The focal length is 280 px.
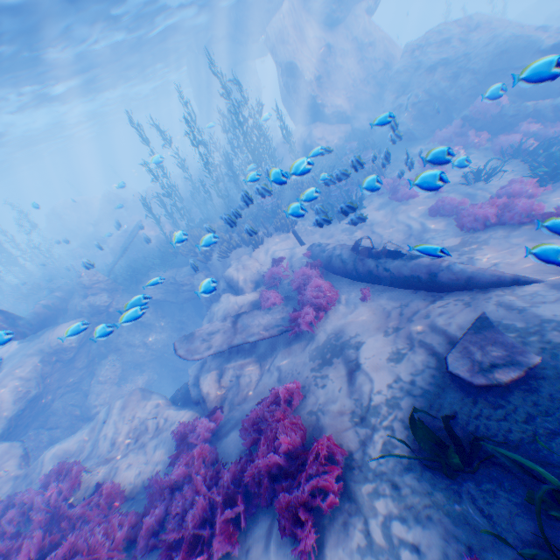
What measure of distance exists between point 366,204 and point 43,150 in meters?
54.3

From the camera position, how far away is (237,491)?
4559 millimetres

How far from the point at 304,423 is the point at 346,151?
693 inches

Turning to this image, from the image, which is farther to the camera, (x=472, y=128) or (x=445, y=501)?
(x=472, y=128)

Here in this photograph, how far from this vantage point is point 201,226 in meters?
19.3

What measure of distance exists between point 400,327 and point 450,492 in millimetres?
3261

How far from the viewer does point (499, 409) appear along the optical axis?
360 cm

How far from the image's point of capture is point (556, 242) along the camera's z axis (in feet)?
20.6

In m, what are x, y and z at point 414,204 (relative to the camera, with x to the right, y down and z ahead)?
(5.92, -3.33, 12.34)

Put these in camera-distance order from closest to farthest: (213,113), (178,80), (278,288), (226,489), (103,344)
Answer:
1. (226,489)
2. (278,288)
3. (103,344)
4. (213,113)
5. (178,80)

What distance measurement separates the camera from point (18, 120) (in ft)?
83.1

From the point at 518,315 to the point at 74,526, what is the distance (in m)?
9.64

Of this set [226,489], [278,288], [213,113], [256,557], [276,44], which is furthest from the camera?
[213,113]

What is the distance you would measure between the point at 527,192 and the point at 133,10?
71.8 ft

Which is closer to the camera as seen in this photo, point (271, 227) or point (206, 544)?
point (206, 544)

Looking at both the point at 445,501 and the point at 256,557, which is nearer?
the point at 445,501

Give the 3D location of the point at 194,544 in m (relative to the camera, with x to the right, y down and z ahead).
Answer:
(-1.30, 4.02, 4.25)

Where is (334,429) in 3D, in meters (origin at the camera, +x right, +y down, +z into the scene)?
(0.93, 2.54, 4.76)

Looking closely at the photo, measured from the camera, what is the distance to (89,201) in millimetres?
36875

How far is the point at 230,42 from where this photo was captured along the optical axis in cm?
2483

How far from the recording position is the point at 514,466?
2988 mm

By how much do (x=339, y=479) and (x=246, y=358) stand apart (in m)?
5.53

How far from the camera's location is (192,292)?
51.1ft
